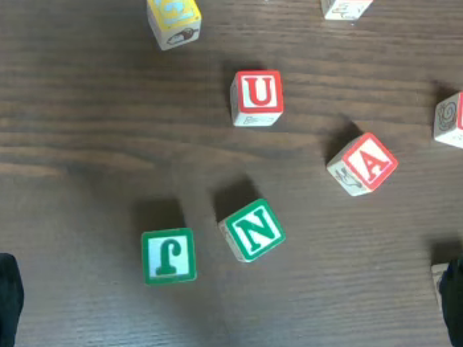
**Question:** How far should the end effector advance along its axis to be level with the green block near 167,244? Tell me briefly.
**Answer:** 5.0 inches in the pointing direction.

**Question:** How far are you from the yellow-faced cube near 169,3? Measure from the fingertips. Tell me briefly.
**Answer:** That's about 9.3 inches.

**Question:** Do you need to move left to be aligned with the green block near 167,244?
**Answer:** Yes

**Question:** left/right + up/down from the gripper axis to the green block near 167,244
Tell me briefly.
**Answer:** It's 1.4 inches to the left and 3.9 inches down.

